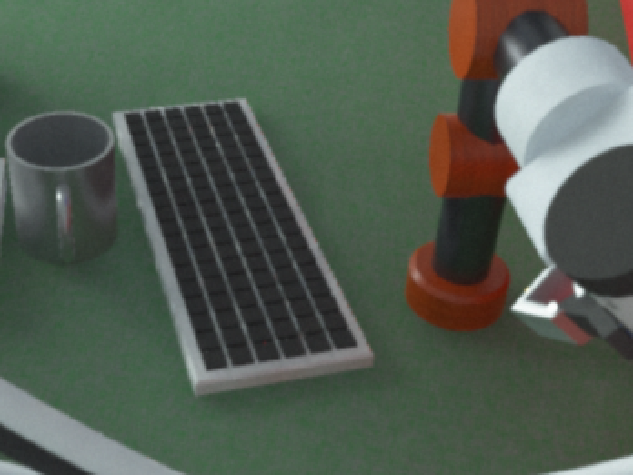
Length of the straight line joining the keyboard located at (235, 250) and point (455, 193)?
Looks like 19.0 cm.

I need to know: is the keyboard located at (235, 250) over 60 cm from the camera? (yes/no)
yes

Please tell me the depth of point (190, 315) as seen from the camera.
Maybe 77.8 cm.

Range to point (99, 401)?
Somewhere near 72.5 cm.

